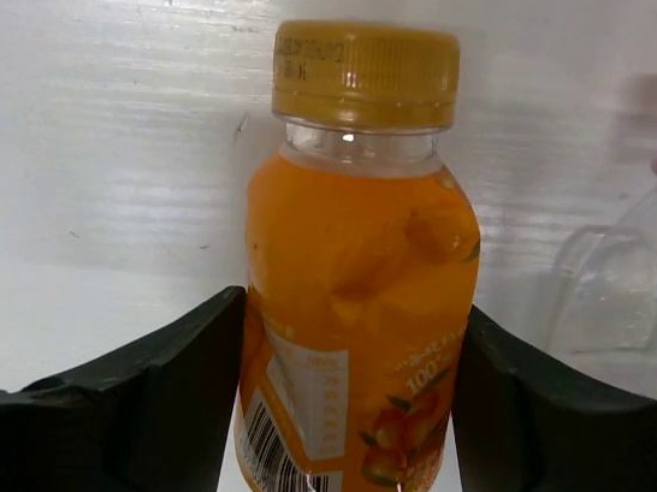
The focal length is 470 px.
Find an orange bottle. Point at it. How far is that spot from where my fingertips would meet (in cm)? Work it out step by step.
Where the fingertips would meet: pixel (344, 301), depth ≈ 14.9 cm
Orange bottle: pixel (357, 244), depth ≈ 9.2 cm
Forward = object depth - fingertip depth = 9.2 - 14.9 = -5.7 cm
Right of the fingertips ≈ 0.5 cm
Down from the fingertips ≈ -1.7 cm
Total distance = √(forward² + right² + down²) = √((-5.7)² + 0.5² + (-1.7)²) = 6.0 cm
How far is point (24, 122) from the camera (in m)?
0.13
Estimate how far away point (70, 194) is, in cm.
13.9
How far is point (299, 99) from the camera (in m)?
0.10
